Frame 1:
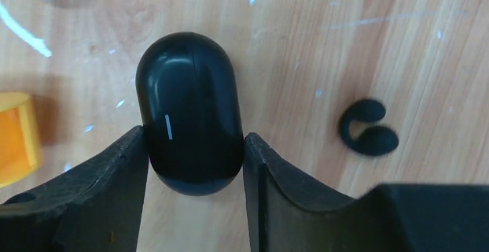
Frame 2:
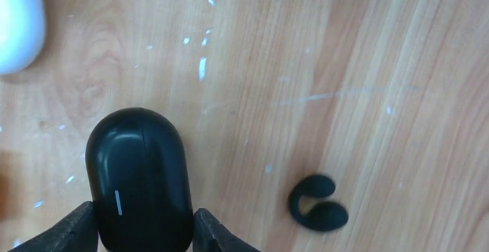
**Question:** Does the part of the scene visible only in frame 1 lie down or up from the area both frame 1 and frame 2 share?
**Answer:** down

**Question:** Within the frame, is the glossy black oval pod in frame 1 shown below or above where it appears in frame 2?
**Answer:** above

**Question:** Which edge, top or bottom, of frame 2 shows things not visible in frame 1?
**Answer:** top

